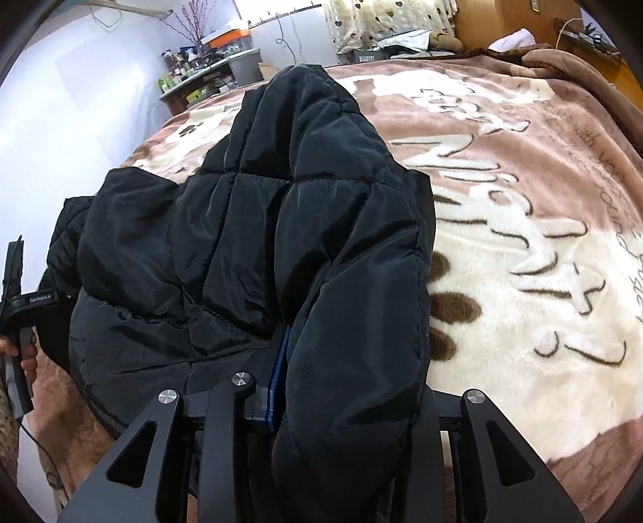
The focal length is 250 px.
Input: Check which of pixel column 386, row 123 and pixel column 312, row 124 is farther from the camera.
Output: Pixel column 386, row 123
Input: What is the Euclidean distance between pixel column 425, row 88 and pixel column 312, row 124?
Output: Approximately 58.9 cm
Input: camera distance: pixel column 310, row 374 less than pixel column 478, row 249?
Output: Yes
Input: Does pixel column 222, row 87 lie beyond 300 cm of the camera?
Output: No
